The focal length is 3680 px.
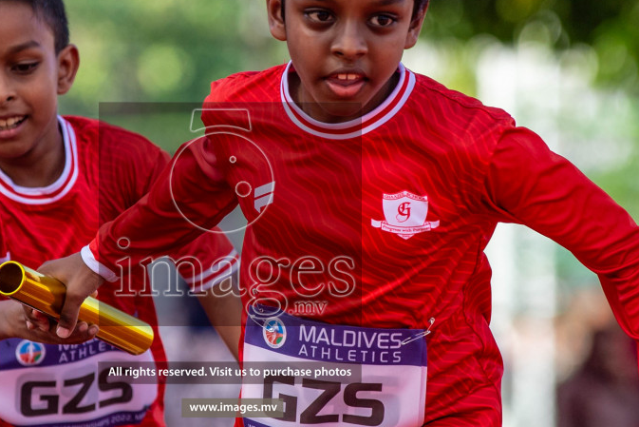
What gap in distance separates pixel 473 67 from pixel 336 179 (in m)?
20.6

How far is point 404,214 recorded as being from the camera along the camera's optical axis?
7.51 meters

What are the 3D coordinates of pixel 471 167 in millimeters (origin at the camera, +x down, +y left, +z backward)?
(-91, -304, -7382)

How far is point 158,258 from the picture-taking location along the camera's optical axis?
8017 mm

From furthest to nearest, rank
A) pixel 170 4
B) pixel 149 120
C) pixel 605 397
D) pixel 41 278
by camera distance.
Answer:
pixel 170 4
pixel 605 397
pixel 149 120
pixel 41 278

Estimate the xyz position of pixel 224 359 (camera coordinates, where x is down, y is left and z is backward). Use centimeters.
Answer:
(39, 26, -996)

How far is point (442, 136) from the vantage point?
24.4 ft

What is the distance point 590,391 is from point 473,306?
13.4 m

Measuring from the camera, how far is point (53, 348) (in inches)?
323

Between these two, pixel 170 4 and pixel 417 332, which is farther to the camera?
pixel 170 4

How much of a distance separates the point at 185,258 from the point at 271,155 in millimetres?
854

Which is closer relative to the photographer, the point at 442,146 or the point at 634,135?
the point at 442,146

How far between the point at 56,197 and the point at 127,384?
47cm

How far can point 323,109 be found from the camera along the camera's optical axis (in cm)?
761

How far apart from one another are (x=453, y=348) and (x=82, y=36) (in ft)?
178

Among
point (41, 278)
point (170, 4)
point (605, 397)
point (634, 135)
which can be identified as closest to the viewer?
point (41, 278)

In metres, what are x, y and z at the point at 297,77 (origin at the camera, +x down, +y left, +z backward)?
(-0.29, 0.05, -7.76)

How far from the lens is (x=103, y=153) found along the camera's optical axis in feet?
28.0

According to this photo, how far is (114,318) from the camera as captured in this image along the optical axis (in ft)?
23.8

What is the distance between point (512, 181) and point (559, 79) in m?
20.4

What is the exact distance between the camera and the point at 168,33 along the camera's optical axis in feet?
206

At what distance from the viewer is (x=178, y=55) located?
2596 inches

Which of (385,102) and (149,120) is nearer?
(385,102)
